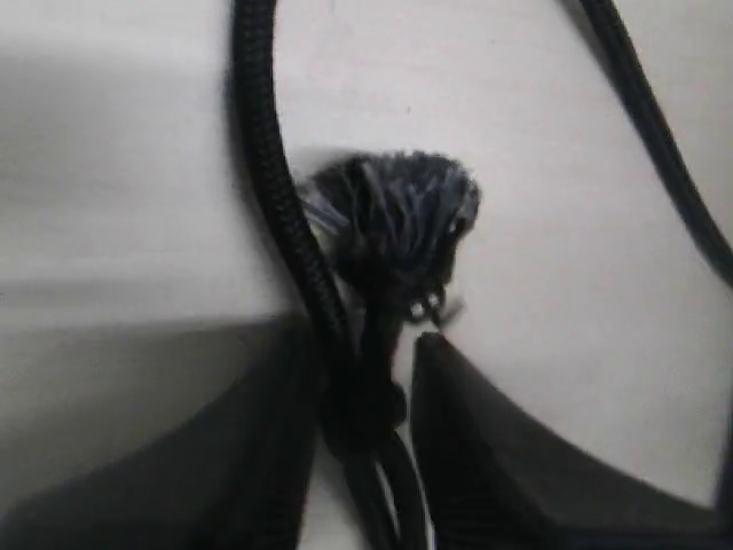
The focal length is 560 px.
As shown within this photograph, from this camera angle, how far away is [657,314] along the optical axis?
0.621ft

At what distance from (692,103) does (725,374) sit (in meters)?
0.105

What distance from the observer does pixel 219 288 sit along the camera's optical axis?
0.382ft

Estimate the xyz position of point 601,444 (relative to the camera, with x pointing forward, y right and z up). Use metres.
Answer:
(0.186, 0.077, -0.063)

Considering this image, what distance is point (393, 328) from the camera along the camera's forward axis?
0.118 m

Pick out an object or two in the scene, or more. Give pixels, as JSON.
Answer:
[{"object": "black cord", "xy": [276, 185]}]

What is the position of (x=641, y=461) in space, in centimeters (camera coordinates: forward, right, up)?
(19.8, 9.7, -7.4)

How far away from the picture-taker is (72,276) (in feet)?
0.338

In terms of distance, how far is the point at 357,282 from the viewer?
11.6cm

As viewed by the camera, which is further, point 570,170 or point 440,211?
point 570,170

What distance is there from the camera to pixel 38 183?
0.098 metres

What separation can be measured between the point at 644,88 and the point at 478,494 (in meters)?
0.139

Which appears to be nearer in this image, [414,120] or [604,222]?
[414,120]

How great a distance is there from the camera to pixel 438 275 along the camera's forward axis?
0.387 feet

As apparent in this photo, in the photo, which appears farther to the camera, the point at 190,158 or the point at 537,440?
the point at 190,158

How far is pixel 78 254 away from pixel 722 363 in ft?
0.724

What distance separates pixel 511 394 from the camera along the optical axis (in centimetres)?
16.2

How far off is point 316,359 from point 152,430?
0.116ft
